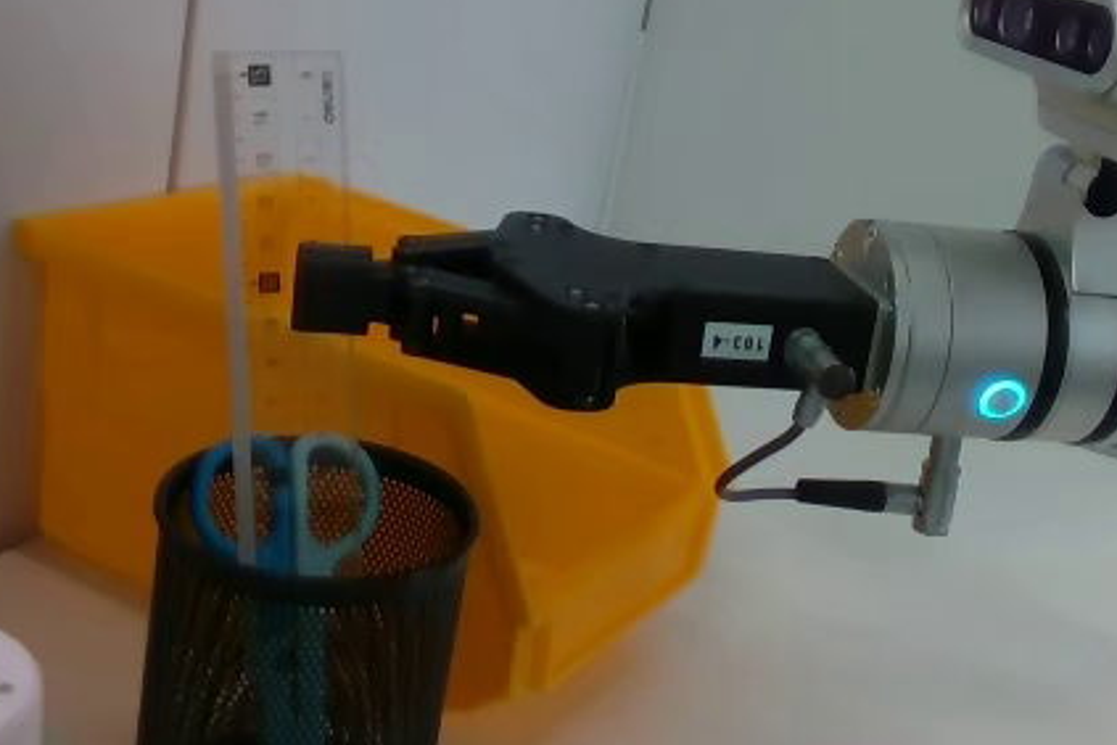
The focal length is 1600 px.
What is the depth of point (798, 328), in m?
0.420
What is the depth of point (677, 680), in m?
0.566
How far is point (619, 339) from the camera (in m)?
0.406
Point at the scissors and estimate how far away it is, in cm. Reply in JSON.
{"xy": [289, 632], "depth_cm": 38.5}
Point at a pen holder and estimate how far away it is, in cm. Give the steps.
Location: (294, 690)
Endpoints: (145, 659), (445, 685)
Span in the image = sqrt((445 - 145)**2 + (685 - 659)**2) = 301 px
Real span ~ 7.5 cm
Depth = focal length * real span / span in the image = 1600 * 7.5 / 301 = 39.9 cm
